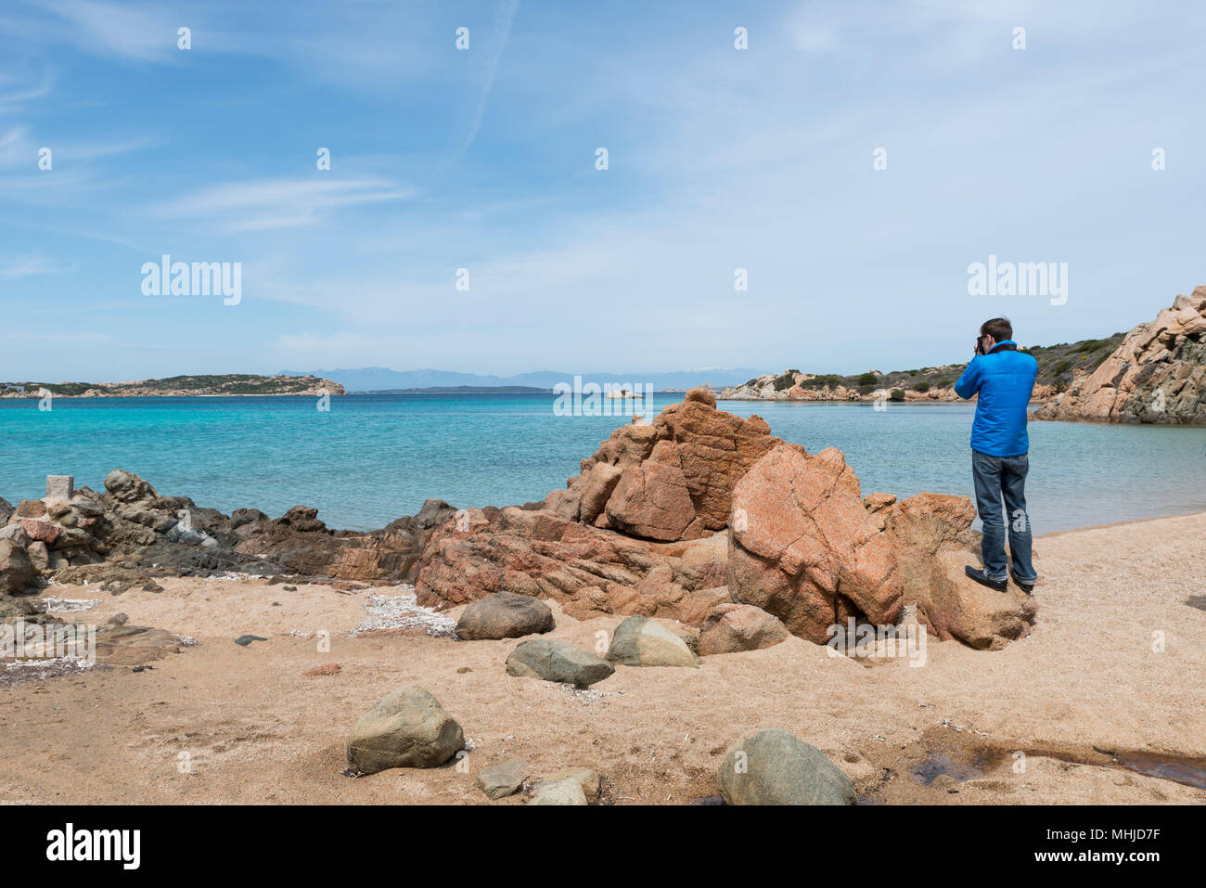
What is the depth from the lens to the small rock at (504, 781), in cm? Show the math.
Edges: (477, 778), (524, 778)
Actual size across the view ≈ 33.6 cm
Size in pixels = 524 − 477 = 47 px
Focal length ≈ 690 px
Depth = focal length × actual size ÷ size in pixels = 690 × 33.6 ÷ 47 = 493.3 cm
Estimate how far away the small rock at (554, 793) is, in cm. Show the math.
Edges: (528, 802), (587, 802)
Actual size across the view ≈ 40.1 cm
Size in pixels = 587 − 528 = 59 px
Depth = focal length × actual size ÷ size in pixels = 690 × 40.1 ÷ 59 = 469.0 cm
